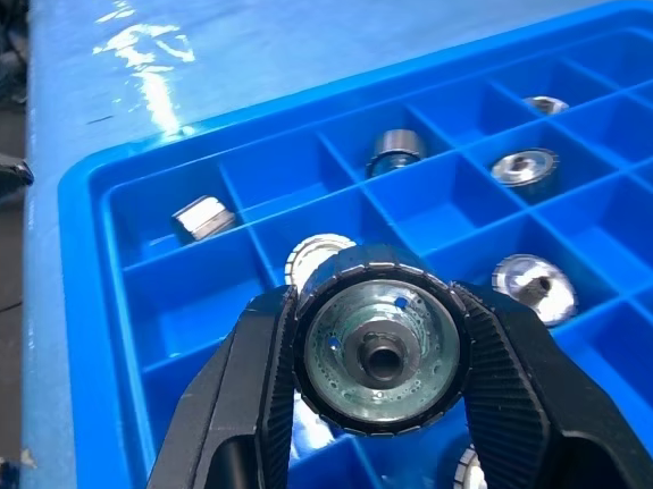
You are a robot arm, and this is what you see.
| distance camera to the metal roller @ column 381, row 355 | 3.3 in |
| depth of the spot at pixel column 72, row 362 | 5.4 in |
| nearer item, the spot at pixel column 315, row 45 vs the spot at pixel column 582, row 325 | The spot at pixel column 582, row 325 |
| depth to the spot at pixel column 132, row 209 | 8.4 in |
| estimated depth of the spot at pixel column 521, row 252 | 8.2 in |
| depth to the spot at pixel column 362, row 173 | 10.0 in |
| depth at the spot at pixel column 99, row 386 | 5.2 in |
